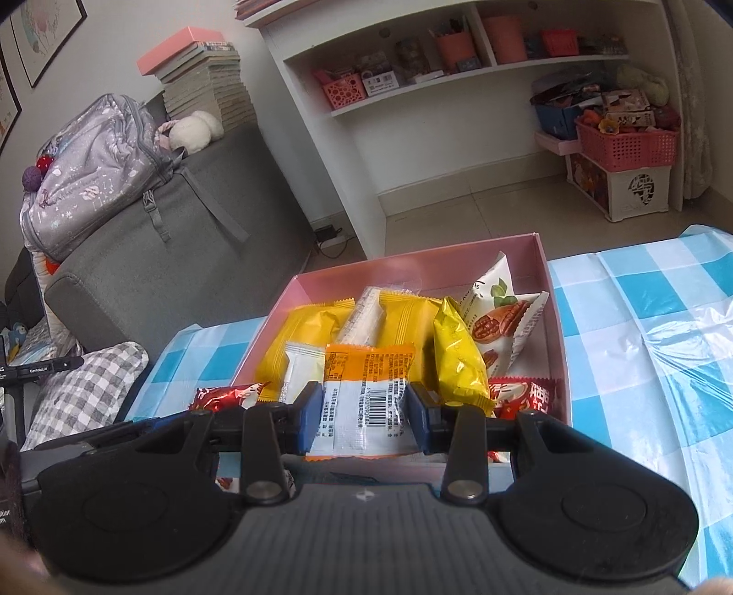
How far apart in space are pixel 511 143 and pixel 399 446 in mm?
1206

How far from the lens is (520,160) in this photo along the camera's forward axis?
103.8 cm

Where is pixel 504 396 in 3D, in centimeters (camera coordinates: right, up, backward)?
(8.1, -4.9, -18.1)

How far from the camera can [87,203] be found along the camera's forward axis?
414 mm

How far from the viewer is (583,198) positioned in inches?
34.87

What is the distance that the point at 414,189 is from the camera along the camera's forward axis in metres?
1.159

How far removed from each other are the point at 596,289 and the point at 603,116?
714 mm

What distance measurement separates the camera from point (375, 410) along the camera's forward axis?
0.440 feet

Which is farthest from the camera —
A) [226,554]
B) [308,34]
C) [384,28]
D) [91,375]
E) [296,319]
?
[384,28]

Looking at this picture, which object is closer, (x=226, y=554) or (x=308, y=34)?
(x=226, y=554)

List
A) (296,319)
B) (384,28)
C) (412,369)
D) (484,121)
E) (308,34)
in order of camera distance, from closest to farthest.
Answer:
(412,369)
(296,319)
(308,34)
(384,28)
(484,121)

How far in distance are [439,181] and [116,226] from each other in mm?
1018

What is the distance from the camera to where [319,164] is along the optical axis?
1.087 meters

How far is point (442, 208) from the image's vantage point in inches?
44.63

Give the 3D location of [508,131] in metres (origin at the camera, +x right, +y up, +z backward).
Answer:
(0.499, 0.620, -0.984)

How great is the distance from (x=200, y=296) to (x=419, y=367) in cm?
54.5

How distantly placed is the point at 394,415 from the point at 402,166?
113.7cm

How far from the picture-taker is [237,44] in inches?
31.19

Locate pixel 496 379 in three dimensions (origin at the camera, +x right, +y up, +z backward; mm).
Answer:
(79, -41, -190)

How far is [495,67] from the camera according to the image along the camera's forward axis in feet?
2.280

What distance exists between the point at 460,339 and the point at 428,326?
37 mm

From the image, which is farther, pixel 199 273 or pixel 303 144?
pixel 303 144

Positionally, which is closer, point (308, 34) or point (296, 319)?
point (296, 319)
